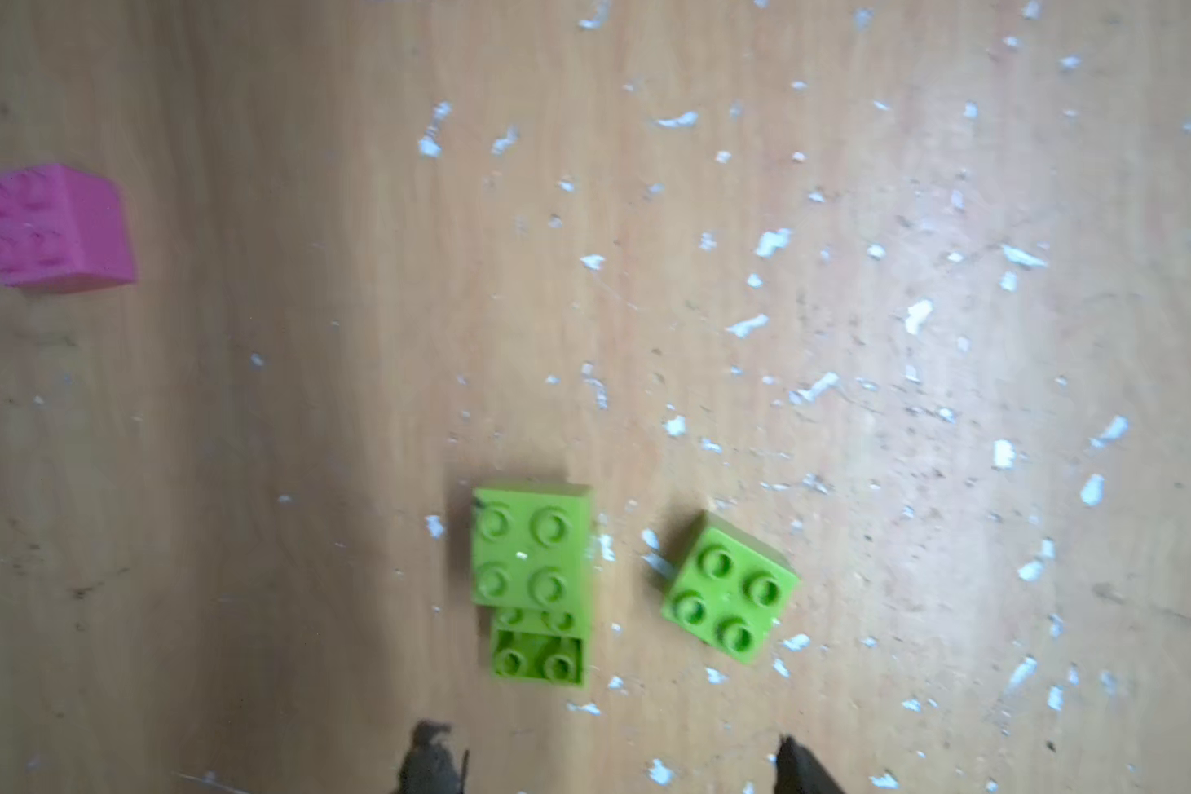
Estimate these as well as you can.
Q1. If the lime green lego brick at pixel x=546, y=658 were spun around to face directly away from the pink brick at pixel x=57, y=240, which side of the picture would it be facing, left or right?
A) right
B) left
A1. A

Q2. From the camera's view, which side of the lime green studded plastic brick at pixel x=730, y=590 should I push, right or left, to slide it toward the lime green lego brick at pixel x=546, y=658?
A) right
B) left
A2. A

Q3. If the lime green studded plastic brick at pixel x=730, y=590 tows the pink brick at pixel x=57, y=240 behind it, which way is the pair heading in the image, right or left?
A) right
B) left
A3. A

